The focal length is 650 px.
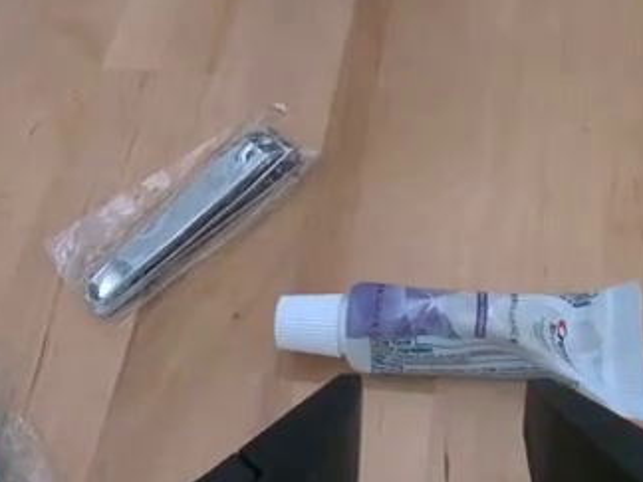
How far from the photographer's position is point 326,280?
197 millimetres

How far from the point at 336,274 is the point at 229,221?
40 millimetres

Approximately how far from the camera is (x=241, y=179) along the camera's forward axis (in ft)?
0.690

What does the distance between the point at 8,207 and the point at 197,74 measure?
0.262 feet

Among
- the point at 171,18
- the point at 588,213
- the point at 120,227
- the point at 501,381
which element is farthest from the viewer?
the point at 171,18

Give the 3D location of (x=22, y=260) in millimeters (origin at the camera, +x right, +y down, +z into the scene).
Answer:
(-95, 7, 219)

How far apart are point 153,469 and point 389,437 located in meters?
0.065

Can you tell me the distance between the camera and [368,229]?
204 millimetres

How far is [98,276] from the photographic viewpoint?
0.675ft

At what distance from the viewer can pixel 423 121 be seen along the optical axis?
221 mm

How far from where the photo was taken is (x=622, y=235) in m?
0.188

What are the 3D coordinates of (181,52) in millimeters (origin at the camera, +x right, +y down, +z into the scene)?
(-51, -70, 256)

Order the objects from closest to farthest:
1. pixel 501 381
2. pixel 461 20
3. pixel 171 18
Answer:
pixel 501 381
pixel 461 20
pixel 171 18

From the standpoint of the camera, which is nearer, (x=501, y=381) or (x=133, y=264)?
(x=501, y=381)

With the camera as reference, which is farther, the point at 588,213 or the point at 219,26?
the point at 219,26

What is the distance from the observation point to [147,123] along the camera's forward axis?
241 millimetres

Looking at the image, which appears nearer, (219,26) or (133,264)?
(133,264)

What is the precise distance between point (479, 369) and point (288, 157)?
0.093m

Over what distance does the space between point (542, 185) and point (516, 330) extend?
2.44 inches

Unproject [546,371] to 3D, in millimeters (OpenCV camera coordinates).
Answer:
(59, 34, 161)

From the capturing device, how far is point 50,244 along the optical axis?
0.220 metres

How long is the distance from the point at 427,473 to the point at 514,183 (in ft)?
0.313

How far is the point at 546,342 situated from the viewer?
0.524 ft
